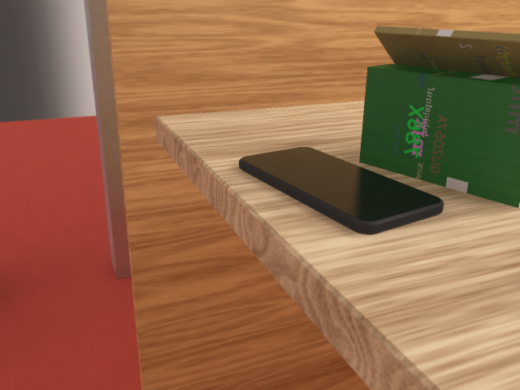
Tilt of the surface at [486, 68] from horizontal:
39 degrees
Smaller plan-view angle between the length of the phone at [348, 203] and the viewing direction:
32 degrees
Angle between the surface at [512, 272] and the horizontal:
0 degrees
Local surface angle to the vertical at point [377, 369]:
0 degrees
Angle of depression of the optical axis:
21 degrees
